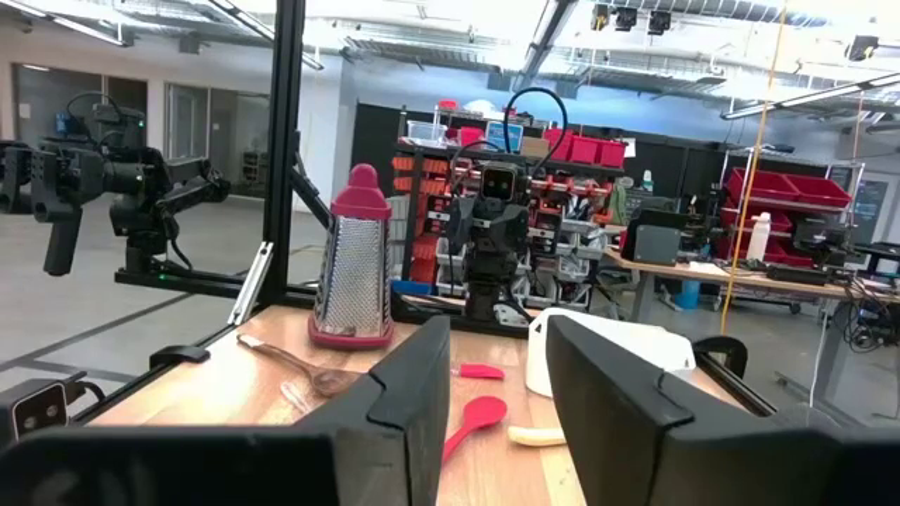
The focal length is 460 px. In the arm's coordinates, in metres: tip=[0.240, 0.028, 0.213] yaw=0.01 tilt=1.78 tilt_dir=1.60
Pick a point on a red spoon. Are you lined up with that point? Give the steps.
Red spoon: pixel (485, 408)
Going straight down, the gripper lands: below the image
Offset right in the image ≈ 0.052 m
Offset up in the image ≈ 0.379 m
Image right, in the arm's axes = (cos(yaw), sin(yaw)) = (cos(0.01), sin(0.01)) = (1.000, 0.010)
Image up, in the arm's axes = (-sin(yaw), cos(yaw)) = (-0.010, 1.000)
Move = offset right × image right + offset up × image up = 0.052 × (1.000, 0.010) + 0.379 × (-0.010, 1.000) = (0.048, 0.380) m
New position = tip + move = (0.240, 0.028) + (0.048, 0.380) = (0.288, 0.408) m
Length of the move = √(0.048² + 0.380²) = 0.383 m
Lined up (within 0.02 m)? 0.383 ≥ 0.02, so no
